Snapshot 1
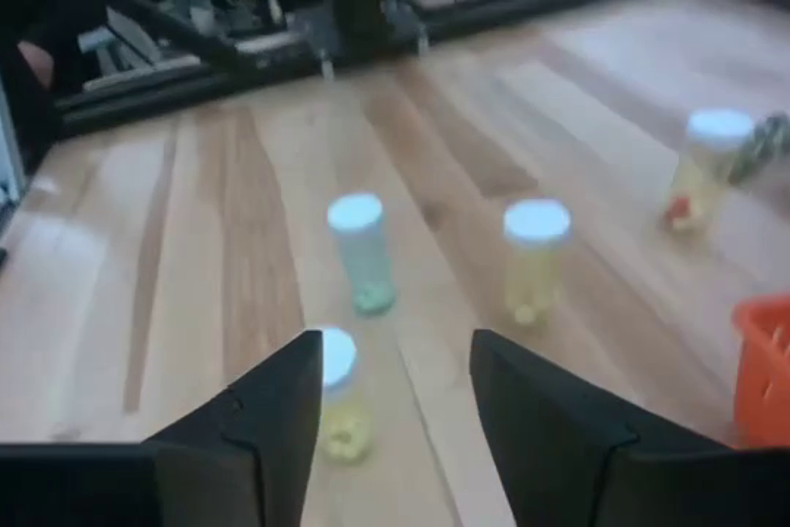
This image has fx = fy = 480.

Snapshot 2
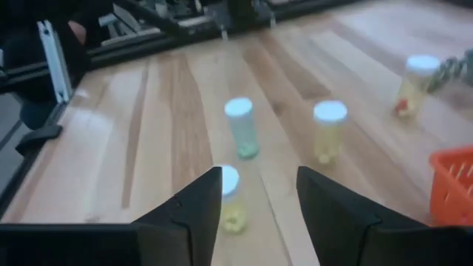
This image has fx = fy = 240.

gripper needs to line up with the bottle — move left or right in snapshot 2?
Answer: right
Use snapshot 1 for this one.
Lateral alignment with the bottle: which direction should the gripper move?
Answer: right
